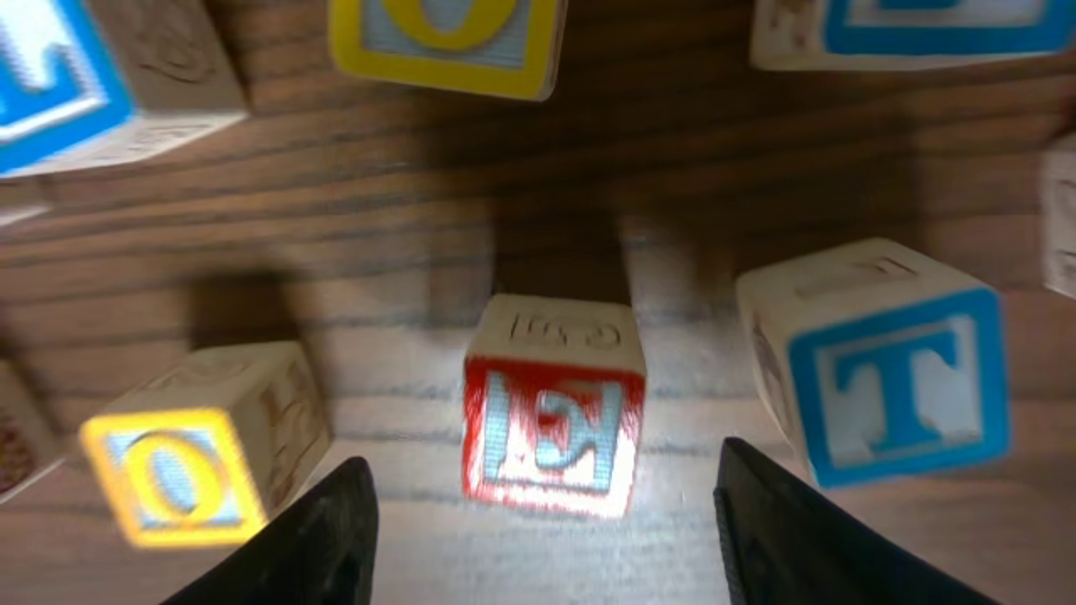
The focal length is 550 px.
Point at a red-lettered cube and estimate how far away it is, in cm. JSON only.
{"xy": [555, 368], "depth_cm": 8.7}
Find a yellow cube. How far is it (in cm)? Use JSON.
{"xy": [458, 44], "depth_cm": 7.2}
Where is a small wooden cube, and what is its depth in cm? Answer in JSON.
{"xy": [207, 444], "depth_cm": 9.8}
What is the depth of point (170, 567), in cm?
15.1
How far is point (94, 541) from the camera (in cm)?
15.0
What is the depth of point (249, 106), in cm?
10.8
